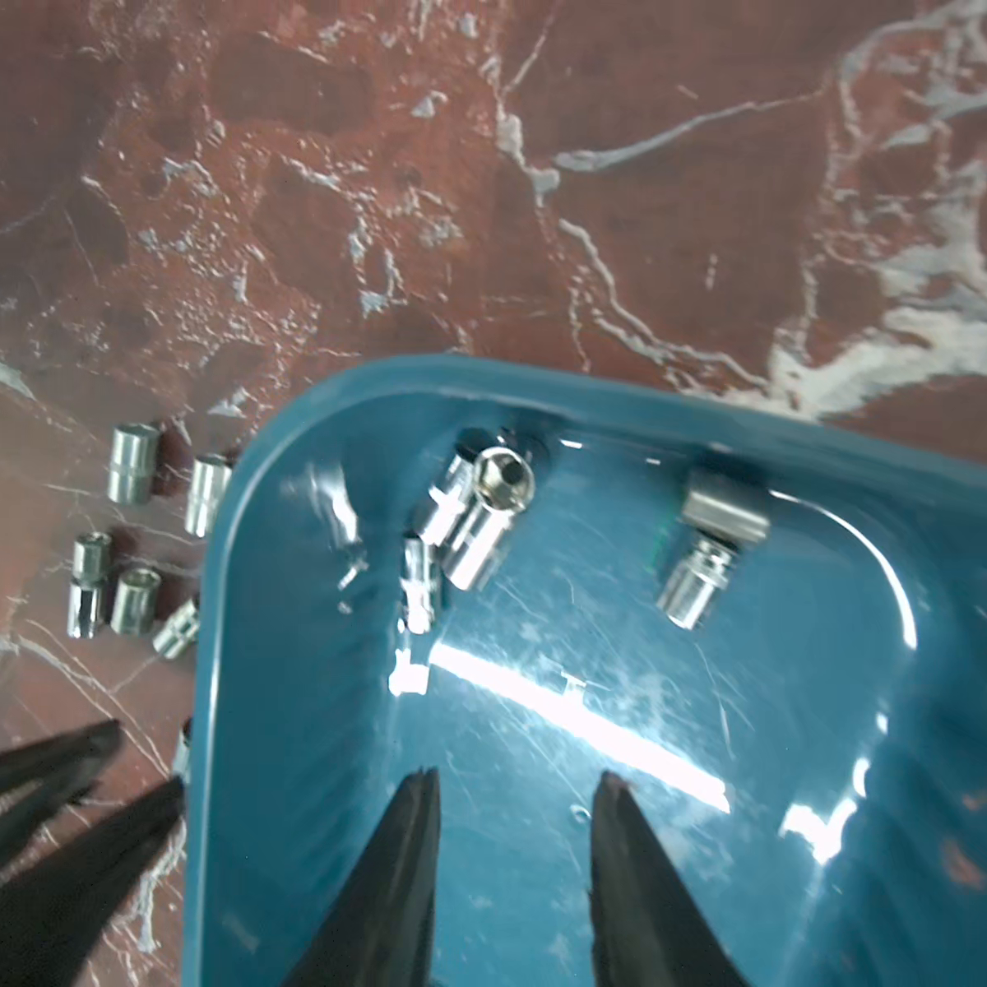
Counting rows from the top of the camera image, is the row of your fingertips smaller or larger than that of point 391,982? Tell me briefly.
The row number is smaller for the fingertips.
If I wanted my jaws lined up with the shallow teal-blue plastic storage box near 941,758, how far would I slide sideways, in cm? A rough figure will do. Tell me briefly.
10 cm right or so.
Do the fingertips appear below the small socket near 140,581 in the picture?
Yes.
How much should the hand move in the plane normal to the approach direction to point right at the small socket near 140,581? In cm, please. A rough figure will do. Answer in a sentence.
The alignment correction needed for the small socket near 140,581 in the gripper's frame is 13 cm left and 3 cm down.
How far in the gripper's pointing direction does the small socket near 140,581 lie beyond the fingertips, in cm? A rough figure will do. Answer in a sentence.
That'd be 10 cm.
